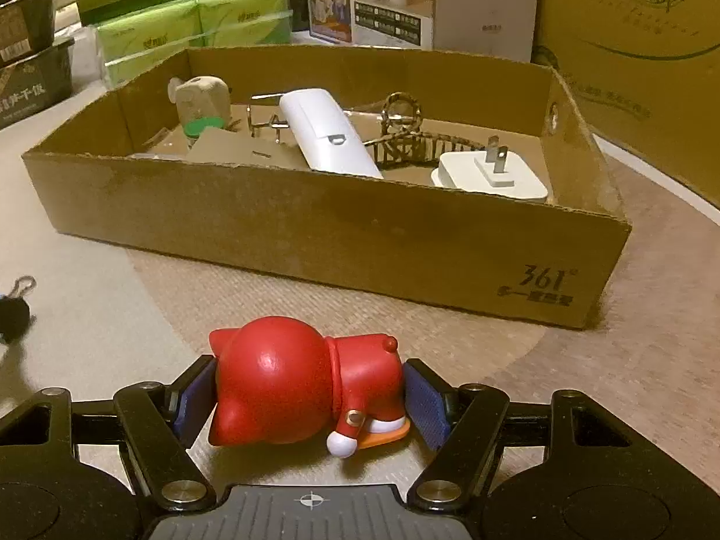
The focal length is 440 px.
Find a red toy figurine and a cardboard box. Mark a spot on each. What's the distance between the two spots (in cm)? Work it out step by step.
Red toy figurine: pixel (287, 380), depth ≈ 11.5 cm
Cardboard box: pixel (474, 251), depth ≈ 17.1 cm
Difference across the image ≈ 8.2 cm
Depth difference = 17.1 - 11.5 = 5.6 cm
Total distance = √(difference across the image² + depth difference²) = √(8.2² + 5.6²) = 9.9 cm
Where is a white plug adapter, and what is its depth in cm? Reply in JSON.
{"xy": [497, 170], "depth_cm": 22.3}
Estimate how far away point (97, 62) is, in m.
0.506
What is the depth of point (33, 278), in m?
0.236
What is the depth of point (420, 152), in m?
0.292
